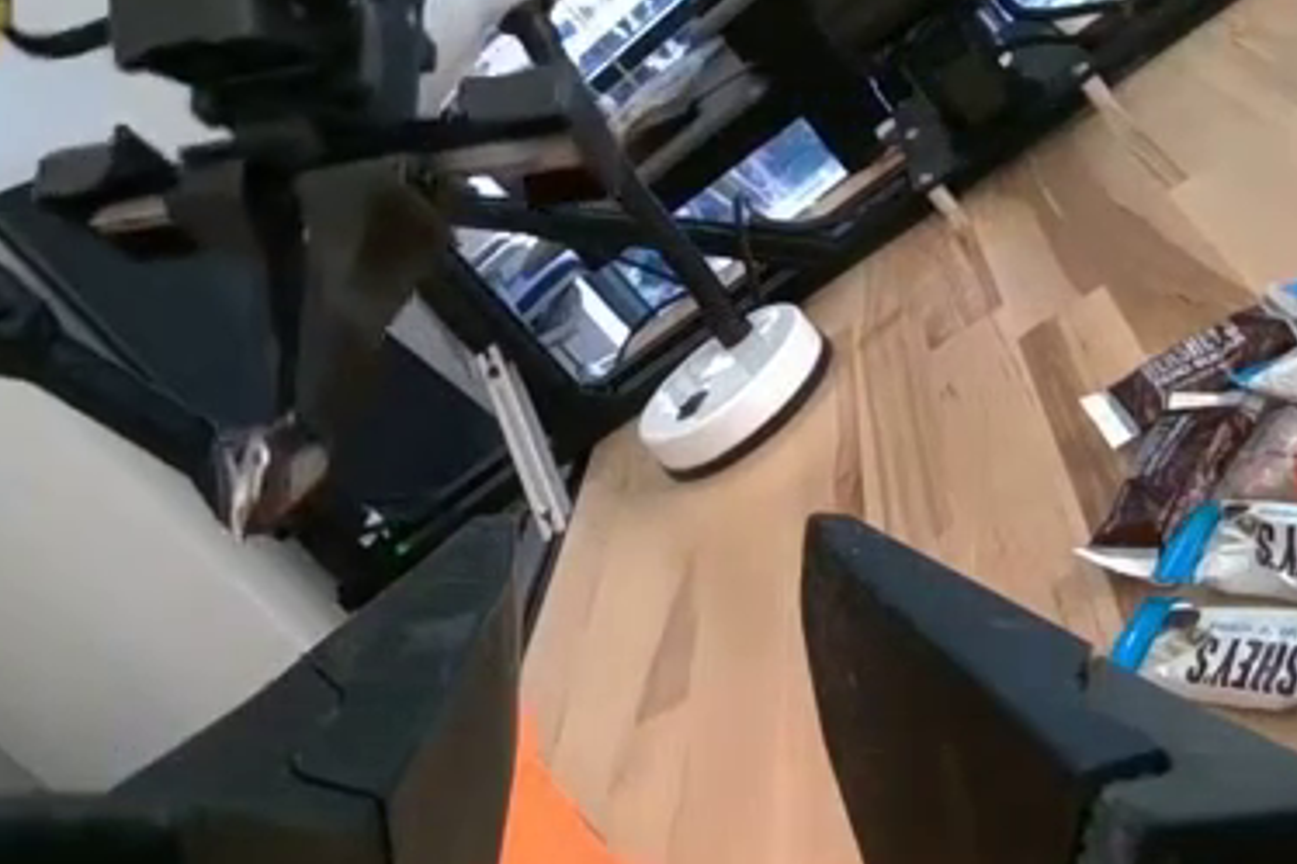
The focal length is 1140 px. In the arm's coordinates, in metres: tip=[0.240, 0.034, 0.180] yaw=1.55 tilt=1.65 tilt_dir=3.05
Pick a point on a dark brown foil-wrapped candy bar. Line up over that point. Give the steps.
Dark brown foil-wrapped candy bar: pixel (1257, 334)
Where the gripper would land: below the picture
Gap right in the picture ≈ 0.143 m
Gap up in the picture ≈ 0.269 m
Picture right, in the arm's axes = (cos(yaw), sin(yaw)) = (cos(1.55), sin(1.55)) = (0.021, 1.000)
Picture up, in the arm's axes = (-sin(yaw), cos(yaw)) = (-1.000, 0.021)
Move = gap right · picture right + gap up · picture up = 0.143 · (0.021, 1.000) + 0.269 · (-1.000, 0.021) = (-0.266, 0.149) m
New position = tip + move = (0.240, 0.034) + (-0.266, 0.149) = (-0.026, 0.183) m
Distance to move = √((-0.266)² + 0.149²) = 0.305 m
Lined up to begin with (within 0.02 m)? 0.305 ≥ 0.02, so no
